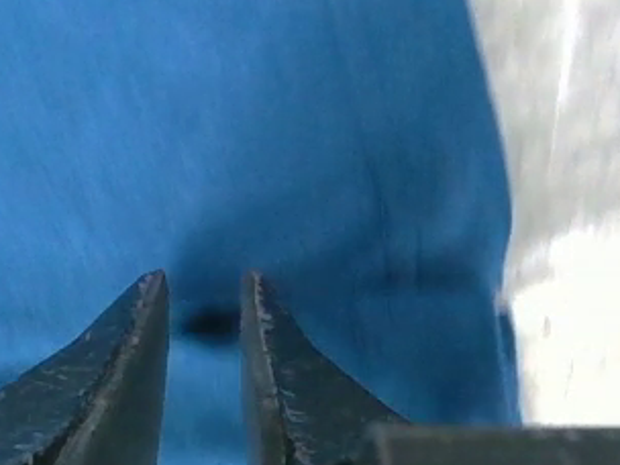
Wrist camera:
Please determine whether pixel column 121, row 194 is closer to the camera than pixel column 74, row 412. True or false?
false

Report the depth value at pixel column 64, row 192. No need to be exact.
160 millimetres

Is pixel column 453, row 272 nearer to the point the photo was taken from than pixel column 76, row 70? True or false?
false

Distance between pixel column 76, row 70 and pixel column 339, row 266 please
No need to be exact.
67 millimetres

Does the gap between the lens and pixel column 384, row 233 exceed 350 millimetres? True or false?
false

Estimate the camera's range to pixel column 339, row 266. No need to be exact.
172 millimetres

